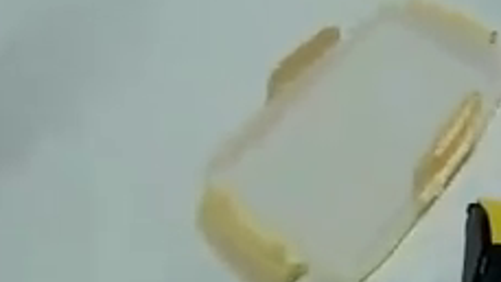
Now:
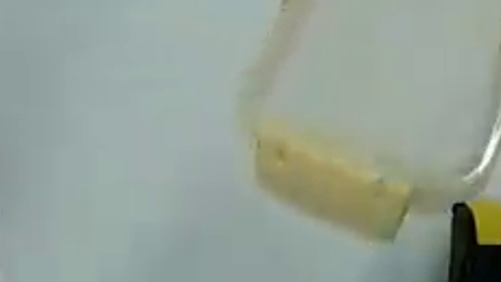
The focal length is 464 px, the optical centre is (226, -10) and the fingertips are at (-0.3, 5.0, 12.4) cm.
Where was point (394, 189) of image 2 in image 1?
[291, 259]
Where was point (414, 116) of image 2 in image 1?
[327, 218]
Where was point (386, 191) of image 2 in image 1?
[285, 259]
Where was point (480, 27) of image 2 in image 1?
[401, 170]
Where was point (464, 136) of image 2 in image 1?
[358, 246]
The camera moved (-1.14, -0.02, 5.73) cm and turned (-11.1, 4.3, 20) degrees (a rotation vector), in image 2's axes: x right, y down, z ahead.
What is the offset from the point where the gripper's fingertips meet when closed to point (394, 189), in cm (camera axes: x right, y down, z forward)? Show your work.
In image 1: (291, 259)
Lens distortion: significant, but it mostly cancels in the depth
With the camera's turn undone = (291, 259) rotated by (11.1, -4.3, -20) degrees = (318, 121)
Parallax in x = 318 − 394 = -76 px
Pixels from centre = 318 − 226 = 92 px
Depth = (focal length × move right − pixels from centre × move ahead) / parallax = (464 × (-1.14) − 92 × 5.73) / (-76) = (-528.96 − 527.16) / (-76) = -1056.12 / (-76) = 13.9 cm
Right of the camera ≈ 5.7 cm
Down from the camera ≈ 6.7 cm
From the fingertips = (right, down, depth) − fingertips = (5.7, 6.7, 13.9) − (-0.3, 5.0, 12.4) = (6.0, 1.7, 1.5) cm
Between the fingers? no
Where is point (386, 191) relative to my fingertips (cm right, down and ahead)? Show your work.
In image 1: (285, 259)
Lens distortion: significant, but it mostly cancels in the depth
With the camera's turn undone = (285, 259) rotated by (11.1, -4.3, -20) degrees = (313, 123)
Parallax in x = 313 − 386 = -73 px
Pixels from centre = 313 − 226 = 87 px
Depth = (focal length × move right − pixels from centre × move ahead) / parallax = (464 × (-1.14) − 87 × 5.73) / (-73) = (-528.96 − 498.51) / (-73) = -1027.47 / (-73) = 14.1 cm
Right of the camera ≈ 5.4 cm
Down from the camera ≈ 6.9 cm
From the fingertips = (right, down, depth) − fingertips = (5.4, 6.9, 14.1) − (-0.3, 5.0, 12.4) = (5.7, 1.9, 1.7) cm
Between the fingers? no
